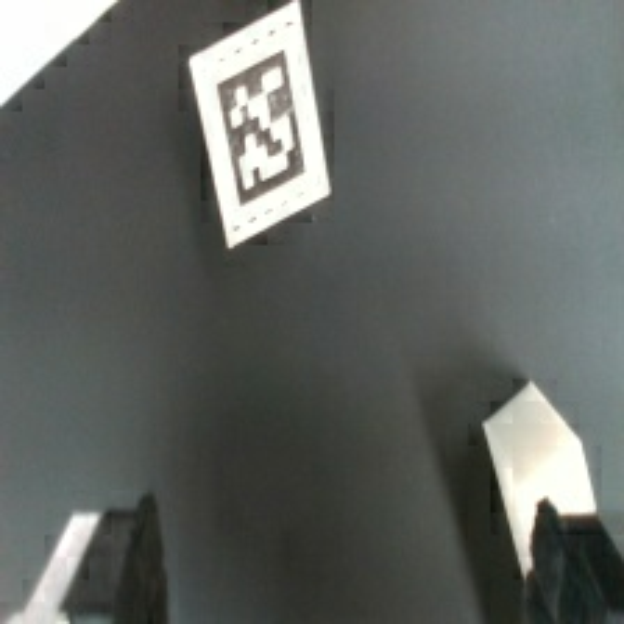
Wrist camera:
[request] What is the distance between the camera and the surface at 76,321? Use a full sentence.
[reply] The range from the camera to the surface at 76,321 is 15.7cm.
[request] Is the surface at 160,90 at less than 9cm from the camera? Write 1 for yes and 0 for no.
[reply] 0
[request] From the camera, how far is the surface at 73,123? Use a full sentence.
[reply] From the viewpoint of this photo, the surface at 73,123 is 14.8cm away.
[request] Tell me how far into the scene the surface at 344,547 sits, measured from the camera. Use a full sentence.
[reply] The range from the camera to the surface at 344,547 is 17.6cm.
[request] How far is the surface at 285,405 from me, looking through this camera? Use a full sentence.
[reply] Relative to the camera, the surface at 285,405 sits at a depth of 16.6cm.
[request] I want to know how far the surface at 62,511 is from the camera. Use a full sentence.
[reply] Seen from the camera, the surface at 62,511 lies at a depth of 16.7cm.
